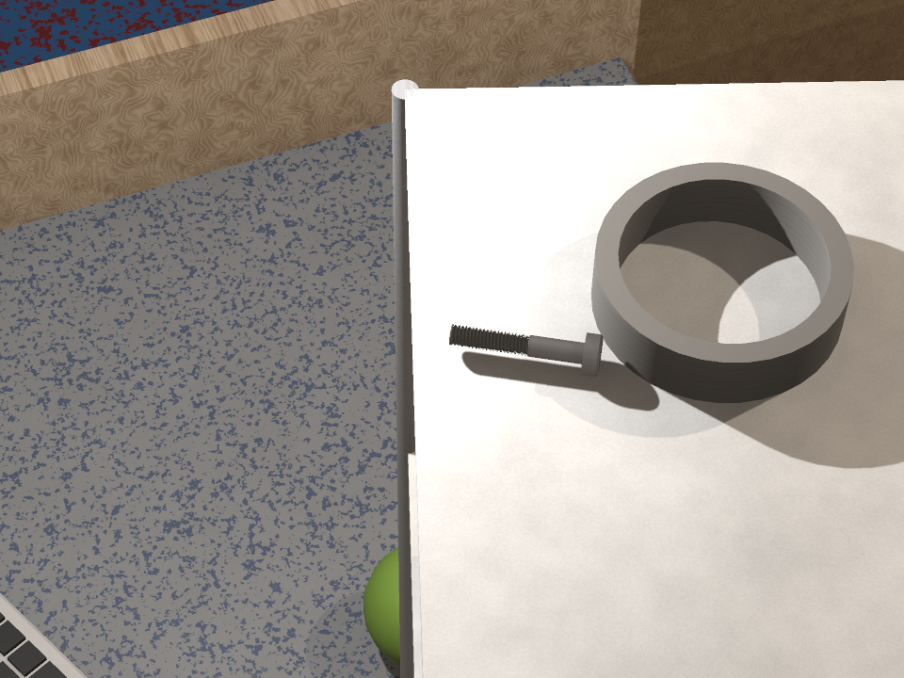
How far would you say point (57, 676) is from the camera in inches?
50.54

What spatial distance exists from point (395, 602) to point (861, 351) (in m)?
0.50

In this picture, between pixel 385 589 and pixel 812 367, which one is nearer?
pixel 812 367

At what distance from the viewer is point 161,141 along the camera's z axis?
1.50m

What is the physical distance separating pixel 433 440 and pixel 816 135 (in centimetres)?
20.7

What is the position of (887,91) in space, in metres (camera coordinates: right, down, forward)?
(0.172, -0.098, 0.888)

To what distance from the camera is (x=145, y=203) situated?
1521 mm

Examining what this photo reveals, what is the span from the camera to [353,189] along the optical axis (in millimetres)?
1531

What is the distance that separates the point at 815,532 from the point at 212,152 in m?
0.84

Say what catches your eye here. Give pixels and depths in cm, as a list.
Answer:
- bolt (534, 347): 79.6 cm

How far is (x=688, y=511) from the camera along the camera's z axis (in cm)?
76.8

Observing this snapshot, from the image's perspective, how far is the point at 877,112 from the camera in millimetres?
881

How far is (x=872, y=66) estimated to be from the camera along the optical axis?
2.46 metres

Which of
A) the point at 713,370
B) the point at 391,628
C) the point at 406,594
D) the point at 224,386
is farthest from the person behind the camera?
the point at 224,386

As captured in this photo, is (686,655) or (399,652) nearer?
(686,655)

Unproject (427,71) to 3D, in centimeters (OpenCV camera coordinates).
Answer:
(-1.7, -18.4, 154.3)

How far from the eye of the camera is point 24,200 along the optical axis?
4.894 ft

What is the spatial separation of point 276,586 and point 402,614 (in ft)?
0.52
